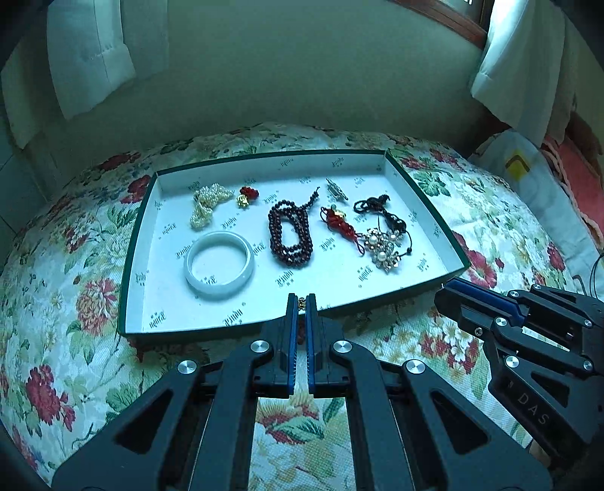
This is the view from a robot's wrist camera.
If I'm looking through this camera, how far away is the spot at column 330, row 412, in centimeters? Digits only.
14.2
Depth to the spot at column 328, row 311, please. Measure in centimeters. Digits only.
16.6
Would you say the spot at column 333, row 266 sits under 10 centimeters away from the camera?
No
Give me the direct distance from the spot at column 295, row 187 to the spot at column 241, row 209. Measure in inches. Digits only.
3.0
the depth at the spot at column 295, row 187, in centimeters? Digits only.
29.2
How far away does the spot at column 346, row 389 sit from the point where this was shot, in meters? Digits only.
0.066
